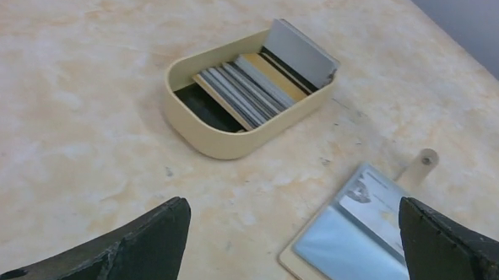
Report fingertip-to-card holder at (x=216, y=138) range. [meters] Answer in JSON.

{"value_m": 0.171}

